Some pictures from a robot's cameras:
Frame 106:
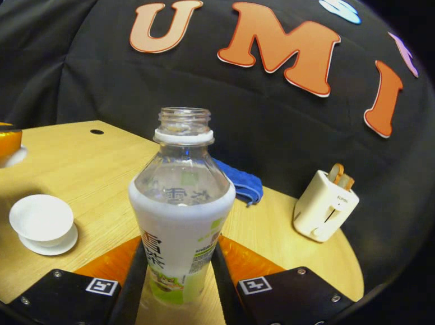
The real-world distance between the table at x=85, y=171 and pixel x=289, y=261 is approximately 482 millimetres.
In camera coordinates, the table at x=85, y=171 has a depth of 316 millimetres.
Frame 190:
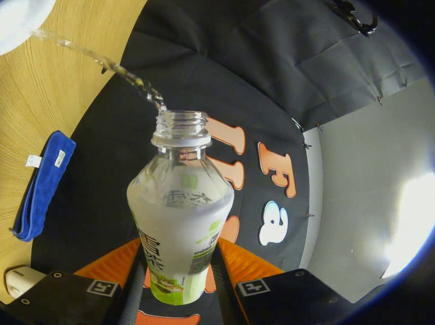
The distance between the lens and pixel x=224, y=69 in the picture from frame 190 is 802 millimetres.
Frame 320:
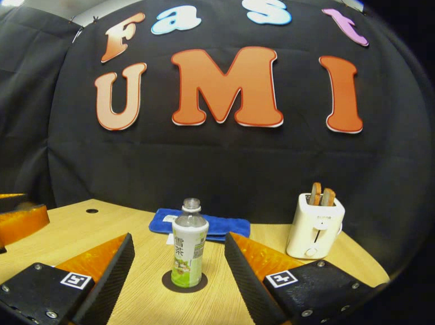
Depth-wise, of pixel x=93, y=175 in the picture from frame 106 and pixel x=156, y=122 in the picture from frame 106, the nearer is pixel x=93, y=175 in the picture from frame 106.
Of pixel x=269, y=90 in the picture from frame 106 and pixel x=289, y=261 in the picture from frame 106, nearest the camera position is pixel x=289, y=261 in the picture from frame 106.
